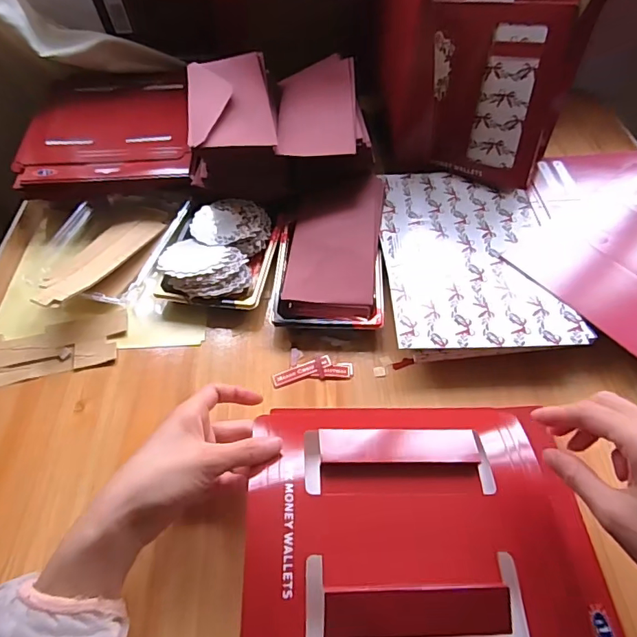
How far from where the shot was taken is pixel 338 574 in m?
0.336

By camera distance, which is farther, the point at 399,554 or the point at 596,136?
the point at 596,136

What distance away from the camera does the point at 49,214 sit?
0.635 metres

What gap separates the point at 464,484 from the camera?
15.02 inches

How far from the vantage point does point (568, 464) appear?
0.330m

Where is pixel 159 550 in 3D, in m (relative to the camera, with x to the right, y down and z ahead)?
(-0.121, 0.177, 0.383)

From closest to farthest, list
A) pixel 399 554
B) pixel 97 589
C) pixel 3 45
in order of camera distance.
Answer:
pixel 97 589 < pixel 399 554 < pixel 3 45

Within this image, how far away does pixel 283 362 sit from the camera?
0.484 metres

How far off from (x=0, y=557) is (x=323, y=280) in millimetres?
361

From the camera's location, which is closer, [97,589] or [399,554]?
[97,589]

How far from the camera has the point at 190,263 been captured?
1.697 feet

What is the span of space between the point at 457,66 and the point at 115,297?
46.3 centimetres

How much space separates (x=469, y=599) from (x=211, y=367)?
289 millimetres

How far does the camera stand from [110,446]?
43.7cm

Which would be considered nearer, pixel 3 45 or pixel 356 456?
pixel 356 456

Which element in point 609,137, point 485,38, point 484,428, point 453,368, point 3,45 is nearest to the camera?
point 484,428

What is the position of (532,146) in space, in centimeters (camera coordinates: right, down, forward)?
(24.1, -19.4, 53.7)

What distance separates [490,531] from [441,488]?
0.144 ft

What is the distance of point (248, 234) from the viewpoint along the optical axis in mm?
554

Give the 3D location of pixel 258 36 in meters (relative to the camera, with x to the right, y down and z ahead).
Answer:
(-0.087, -0.412, 0.699)

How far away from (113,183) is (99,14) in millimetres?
296

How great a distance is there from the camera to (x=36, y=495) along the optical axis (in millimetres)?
411

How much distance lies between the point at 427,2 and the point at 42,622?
1.886 feet
